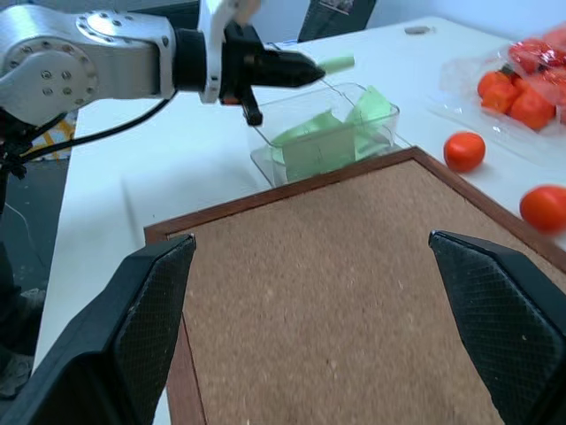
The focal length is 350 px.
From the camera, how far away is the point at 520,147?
0.386m

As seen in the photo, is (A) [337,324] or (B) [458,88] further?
(B) [458,88]

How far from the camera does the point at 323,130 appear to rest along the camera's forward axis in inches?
12.96

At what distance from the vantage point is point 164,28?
26.0 cm

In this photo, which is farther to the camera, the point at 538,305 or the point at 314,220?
the point at 314,220

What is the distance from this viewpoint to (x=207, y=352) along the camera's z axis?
0.719 ft

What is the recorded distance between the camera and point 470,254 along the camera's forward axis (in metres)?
0.084

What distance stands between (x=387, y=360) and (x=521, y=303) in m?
0.160

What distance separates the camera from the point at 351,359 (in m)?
0.209

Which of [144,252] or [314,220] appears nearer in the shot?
[144,252]

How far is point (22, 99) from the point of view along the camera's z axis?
0.227 m

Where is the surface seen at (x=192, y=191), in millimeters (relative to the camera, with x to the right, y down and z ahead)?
(-90, -22, 364)

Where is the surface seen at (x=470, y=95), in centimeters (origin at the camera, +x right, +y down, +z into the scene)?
(26.7, -16.5, 48.1)

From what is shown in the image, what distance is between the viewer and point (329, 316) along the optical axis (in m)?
0.232

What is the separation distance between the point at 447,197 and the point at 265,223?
0.165m

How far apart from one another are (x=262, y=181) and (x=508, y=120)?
31.1cm

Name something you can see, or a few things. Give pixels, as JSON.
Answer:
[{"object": "clear box", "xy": [376, 96]}]

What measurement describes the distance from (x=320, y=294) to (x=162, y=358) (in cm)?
18.0
